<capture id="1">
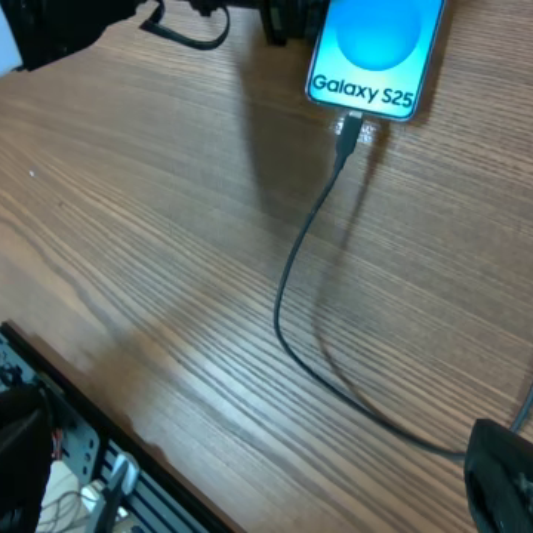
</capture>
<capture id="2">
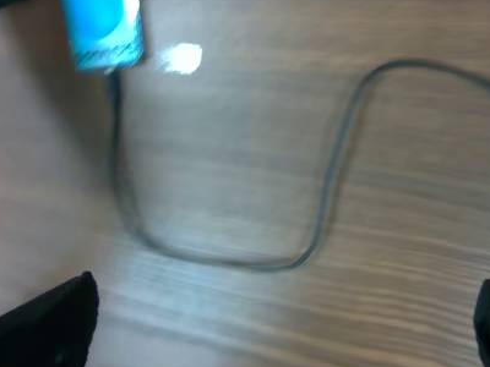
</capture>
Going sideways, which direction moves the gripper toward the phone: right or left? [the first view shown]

right

